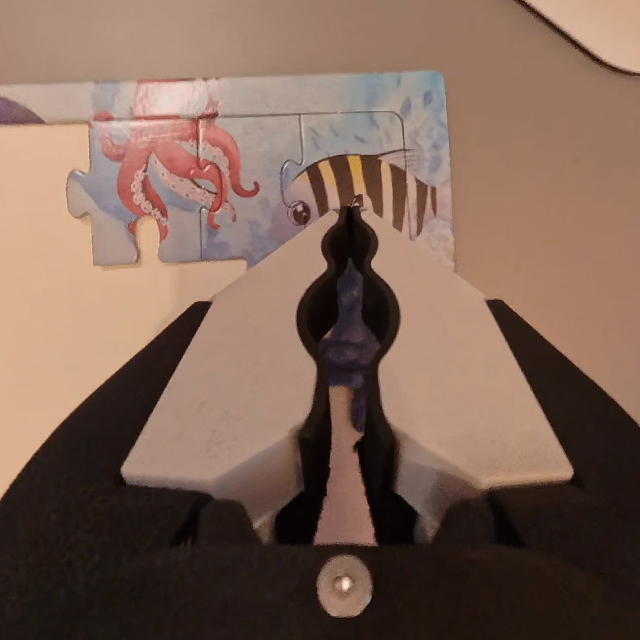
Question: Work out how far pixel (x=75, y=108) is from the camera's viewpoint.
Options: 4.5 cm | 8.4 cm | 15.6 cm
Answer: 15.6 cm

Question: Please determine how far apart pixel (x=562, y=11) and pixel (x=559, y=382) are.
Options: 14.0 cm | 7.4 cm | 26.5 cm
Answer: 14.0 cm

Question: What's the straight distance from pixel (x=437, y=416) over to pixel (x=75, y=108)?
Options: 21.9 cm | 15.4 cm
Answer: 15.4 cm

Question: Which one's nearer, pixel (x=562, y=11) or pixel (x=437, y=416)?
Options: pixel (x=562, y=11) | pixel (x=437, y=416)
Answer: pixel (x=437, y=416)

